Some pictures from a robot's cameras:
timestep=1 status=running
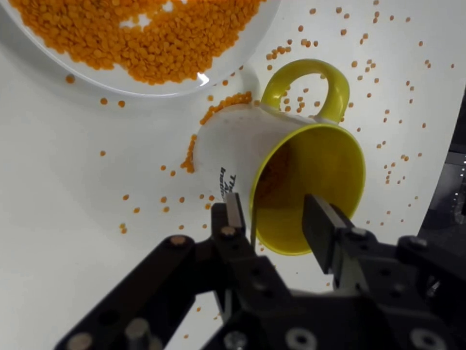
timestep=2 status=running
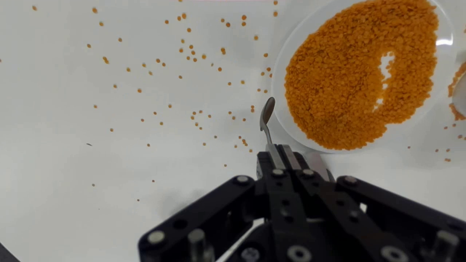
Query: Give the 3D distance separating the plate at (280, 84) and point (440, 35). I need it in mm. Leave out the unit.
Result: 160
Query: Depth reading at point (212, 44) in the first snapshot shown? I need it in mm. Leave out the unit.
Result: 227
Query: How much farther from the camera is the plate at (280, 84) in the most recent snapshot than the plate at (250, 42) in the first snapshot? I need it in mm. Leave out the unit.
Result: 44
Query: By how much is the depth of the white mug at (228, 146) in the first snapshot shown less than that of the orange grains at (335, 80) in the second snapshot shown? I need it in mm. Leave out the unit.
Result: 65
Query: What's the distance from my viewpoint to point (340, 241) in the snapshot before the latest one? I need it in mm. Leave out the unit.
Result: 125
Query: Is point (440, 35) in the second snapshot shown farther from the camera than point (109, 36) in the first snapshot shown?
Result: yep
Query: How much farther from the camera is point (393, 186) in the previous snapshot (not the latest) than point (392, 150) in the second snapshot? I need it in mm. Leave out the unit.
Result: 50
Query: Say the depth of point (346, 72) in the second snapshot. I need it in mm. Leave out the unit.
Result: 274
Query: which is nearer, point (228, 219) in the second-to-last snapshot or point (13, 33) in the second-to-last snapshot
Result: point (228, 219) in the second-to-last snapshot
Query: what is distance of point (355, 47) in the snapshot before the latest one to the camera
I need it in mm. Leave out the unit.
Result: 300
